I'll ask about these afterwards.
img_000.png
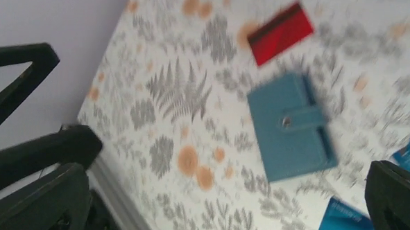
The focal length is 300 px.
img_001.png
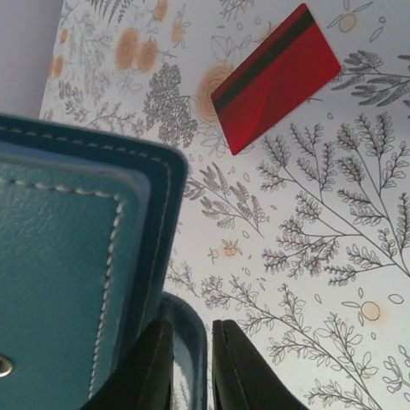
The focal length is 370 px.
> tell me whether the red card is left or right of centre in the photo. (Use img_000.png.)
right
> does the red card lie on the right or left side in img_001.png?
right
